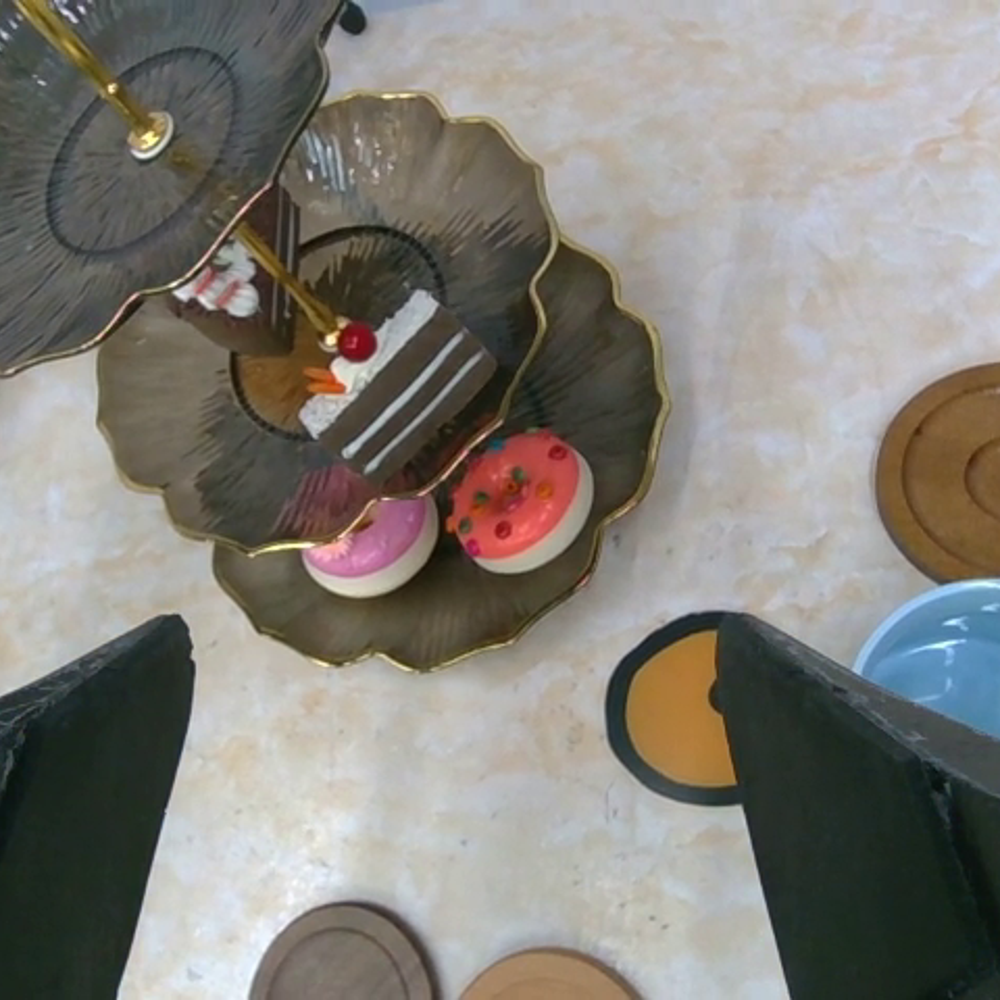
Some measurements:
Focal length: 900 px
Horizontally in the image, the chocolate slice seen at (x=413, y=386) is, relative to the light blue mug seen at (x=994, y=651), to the left.
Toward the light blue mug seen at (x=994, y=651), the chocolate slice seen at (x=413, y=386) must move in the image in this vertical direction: down.
